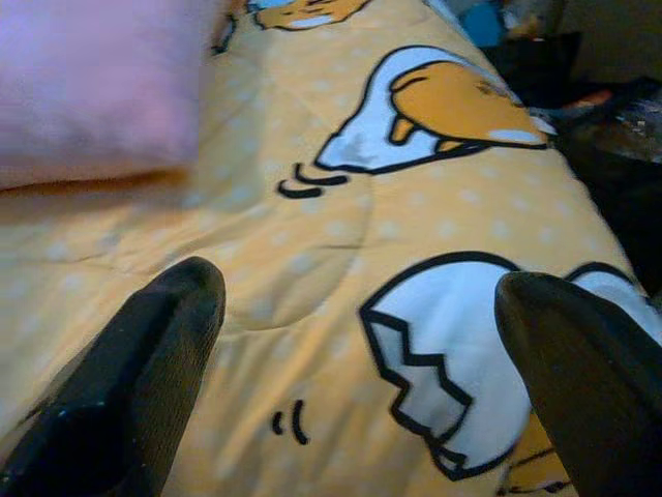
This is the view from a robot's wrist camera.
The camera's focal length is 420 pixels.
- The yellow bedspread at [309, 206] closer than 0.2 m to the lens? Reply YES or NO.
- NO
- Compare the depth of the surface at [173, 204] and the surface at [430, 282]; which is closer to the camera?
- the surface at [430, 282]
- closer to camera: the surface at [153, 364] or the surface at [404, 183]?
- the surface at [153, 364]
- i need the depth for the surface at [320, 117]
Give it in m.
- 0.298 m
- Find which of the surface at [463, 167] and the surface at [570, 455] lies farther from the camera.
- the surface at [463, 167]
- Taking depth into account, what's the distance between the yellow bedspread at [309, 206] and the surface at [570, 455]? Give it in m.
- 0.186 m
